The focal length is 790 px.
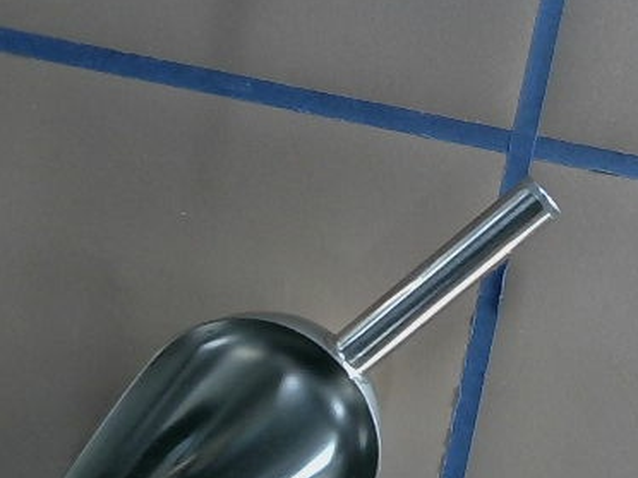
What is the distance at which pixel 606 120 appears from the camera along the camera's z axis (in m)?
0.323

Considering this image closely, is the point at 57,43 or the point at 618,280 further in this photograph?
the point at 57,43

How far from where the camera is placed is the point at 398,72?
0.333 m

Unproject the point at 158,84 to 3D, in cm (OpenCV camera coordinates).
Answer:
(-6.6, -6.4, 34.3)

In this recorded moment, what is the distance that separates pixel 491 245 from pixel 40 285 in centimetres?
19.3

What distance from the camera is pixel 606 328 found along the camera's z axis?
1.064 feet

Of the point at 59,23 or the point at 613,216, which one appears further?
the point at 59,23

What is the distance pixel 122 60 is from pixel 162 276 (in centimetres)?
9.2

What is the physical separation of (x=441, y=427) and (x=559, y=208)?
0.348ft

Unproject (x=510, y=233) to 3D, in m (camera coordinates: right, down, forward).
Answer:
(0.067, -0.002, 0.273)

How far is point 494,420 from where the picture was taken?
330 millimetres

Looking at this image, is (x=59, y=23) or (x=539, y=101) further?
(x=59, y=23)

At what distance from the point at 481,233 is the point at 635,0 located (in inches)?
5.16

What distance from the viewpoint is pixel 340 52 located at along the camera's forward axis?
1.099ft

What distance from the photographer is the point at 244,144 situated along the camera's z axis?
1.115ft

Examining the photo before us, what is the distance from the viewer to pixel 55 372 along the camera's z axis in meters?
0.349

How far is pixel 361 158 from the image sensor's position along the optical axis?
33.5cm

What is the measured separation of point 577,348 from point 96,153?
21.8 centimetres

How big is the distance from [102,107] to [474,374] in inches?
7.58

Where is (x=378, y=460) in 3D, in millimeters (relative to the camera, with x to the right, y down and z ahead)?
(22, 83, 294)

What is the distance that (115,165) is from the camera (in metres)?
0.346
